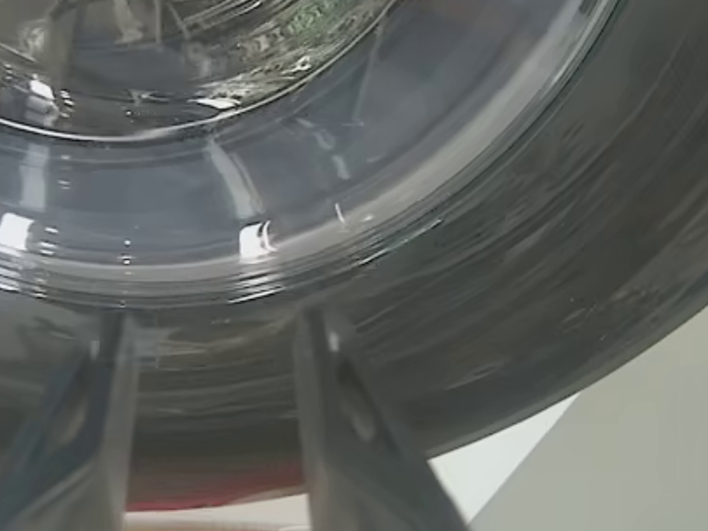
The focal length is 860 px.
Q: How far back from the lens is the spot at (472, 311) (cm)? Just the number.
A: 36.3
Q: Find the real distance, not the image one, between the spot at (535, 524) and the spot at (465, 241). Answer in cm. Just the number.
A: 50.8
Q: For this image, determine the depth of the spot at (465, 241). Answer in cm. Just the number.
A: 35.1
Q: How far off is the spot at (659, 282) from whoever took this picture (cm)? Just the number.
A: 35.7
